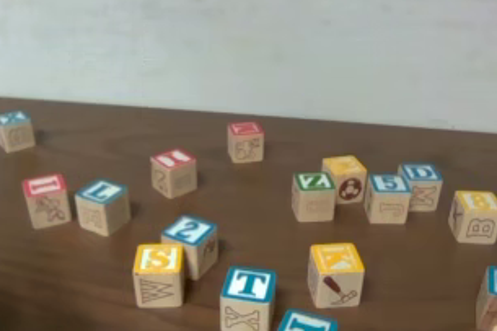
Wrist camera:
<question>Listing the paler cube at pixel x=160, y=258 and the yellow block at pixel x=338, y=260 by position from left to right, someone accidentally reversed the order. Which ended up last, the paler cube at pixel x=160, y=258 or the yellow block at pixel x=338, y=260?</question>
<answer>The paler cube</answer>
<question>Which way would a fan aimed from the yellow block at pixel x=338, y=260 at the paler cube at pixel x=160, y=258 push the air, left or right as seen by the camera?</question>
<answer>Left</answer>
